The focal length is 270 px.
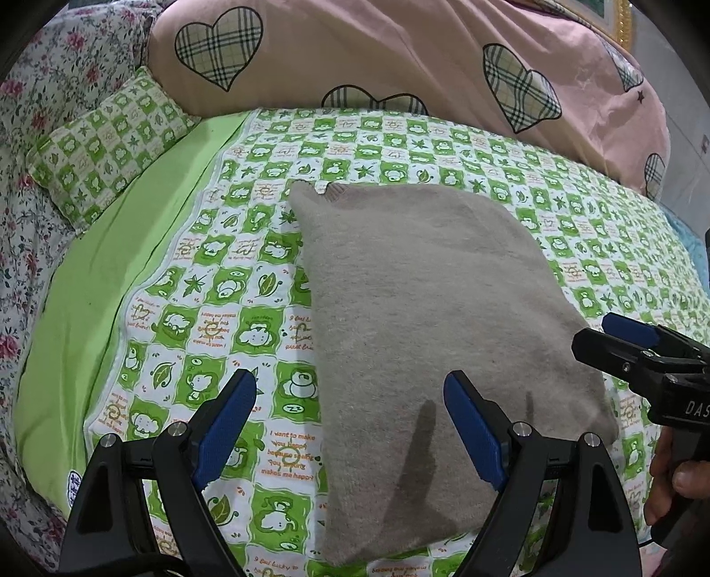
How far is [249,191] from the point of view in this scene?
1.076 ft

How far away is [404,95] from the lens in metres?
0.409

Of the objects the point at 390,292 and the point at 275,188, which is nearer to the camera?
the point at 390,292

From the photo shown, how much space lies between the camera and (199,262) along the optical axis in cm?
26.3

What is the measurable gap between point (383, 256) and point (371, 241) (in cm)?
1.7

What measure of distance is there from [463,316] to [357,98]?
1.565 feet

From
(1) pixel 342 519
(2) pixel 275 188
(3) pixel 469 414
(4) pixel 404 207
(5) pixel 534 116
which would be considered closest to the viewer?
(3) pixel 469 414

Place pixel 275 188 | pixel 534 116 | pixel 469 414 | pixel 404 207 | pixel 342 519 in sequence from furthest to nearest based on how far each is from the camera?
pixel 534 116 > pixel 275 188 > pixel 404 207 > pixel 342 519 > pixel 469 414

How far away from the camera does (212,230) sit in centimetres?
29.3

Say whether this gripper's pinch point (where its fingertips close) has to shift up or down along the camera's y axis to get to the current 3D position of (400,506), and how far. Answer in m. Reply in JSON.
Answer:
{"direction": "down", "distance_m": 0.074}

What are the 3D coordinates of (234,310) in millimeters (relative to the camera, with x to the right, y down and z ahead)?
(-103, 10, 232)

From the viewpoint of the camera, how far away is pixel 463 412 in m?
0.091

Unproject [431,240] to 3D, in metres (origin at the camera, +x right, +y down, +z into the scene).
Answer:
(0.066, -0.047, 0.210)

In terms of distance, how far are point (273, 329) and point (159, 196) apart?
1.052ft

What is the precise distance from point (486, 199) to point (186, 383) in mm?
342

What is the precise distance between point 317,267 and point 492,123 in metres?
0.526

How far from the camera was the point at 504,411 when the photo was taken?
0.450 feet

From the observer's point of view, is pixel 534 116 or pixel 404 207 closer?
pixel 404 207

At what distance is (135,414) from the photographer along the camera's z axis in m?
0.161

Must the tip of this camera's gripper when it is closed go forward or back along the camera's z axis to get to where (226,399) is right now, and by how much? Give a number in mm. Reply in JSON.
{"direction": "back", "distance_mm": 42}

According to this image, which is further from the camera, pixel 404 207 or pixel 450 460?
pixel 404 207

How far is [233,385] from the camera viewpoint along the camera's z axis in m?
0.098

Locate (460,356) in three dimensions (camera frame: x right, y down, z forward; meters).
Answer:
(0.064, 0.033, 0.148)

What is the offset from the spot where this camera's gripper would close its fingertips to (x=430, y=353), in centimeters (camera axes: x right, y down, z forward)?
(4.5, -0.5, 1.6)

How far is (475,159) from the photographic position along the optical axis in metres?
0.391

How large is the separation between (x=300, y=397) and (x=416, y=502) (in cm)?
11.0

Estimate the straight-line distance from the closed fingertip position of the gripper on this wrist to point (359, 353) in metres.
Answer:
0.016
